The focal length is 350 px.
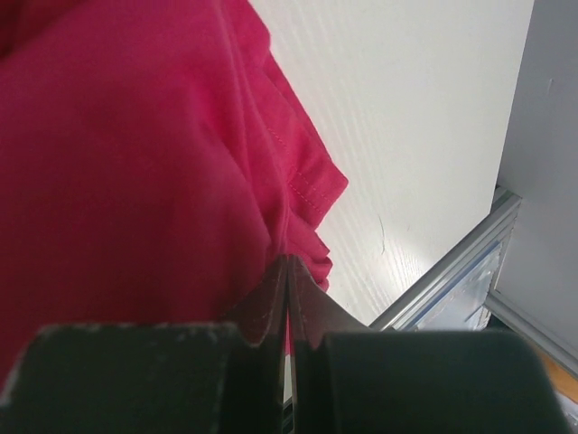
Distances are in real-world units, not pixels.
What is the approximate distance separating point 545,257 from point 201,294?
490mm

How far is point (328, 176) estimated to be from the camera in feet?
0.550

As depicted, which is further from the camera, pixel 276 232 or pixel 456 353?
pixel 276 232

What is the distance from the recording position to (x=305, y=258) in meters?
0.177

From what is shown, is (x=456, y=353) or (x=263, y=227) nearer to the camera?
(x=456, y=353)

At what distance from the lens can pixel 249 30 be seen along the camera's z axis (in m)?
0.113

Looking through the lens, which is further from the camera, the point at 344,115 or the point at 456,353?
the point at 344,115

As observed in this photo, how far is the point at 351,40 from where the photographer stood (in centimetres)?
14.4

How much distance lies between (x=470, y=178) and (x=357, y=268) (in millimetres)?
126

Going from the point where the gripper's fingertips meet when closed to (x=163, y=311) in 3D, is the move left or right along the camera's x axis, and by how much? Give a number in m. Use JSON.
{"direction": "left", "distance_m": 0.044}

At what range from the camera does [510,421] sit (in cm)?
2.9

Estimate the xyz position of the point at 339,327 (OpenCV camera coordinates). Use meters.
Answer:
(0.011, 0.023, 0.078)

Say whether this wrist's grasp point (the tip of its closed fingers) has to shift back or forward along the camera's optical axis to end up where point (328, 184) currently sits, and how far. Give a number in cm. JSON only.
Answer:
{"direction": "forward", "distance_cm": 2.1}

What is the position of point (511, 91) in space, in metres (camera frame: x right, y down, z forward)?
(0.159, -0.093, 0.250)

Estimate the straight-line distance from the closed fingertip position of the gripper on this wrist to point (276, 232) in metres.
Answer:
0.014

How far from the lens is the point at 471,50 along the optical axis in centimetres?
19.5

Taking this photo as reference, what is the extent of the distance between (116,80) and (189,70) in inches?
0.80

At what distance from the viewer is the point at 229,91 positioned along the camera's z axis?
112 millimetres

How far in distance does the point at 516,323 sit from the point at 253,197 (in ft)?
2.115

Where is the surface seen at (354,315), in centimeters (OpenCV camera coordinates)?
(5.8, 8.4, 31.9)

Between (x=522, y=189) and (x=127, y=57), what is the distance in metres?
0.442

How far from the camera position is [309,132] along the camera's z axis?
5.98 inches

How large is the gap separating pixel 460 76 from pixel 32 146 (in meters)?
0.211

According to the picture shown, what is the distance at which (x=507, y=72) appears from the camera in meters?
0.231

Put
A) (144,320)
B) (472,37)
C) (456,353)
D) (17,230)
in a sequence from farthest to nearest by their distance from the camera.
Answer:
(472,37) > (144,320) > (17,230) > (456,353)

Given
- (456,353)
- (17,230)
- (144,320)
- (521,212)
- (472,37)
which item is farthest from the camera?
(521,212)

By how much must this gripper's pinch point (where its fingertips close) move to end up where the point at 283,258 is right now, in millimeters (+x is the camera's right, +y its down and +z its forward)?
(-1, -3, -7)
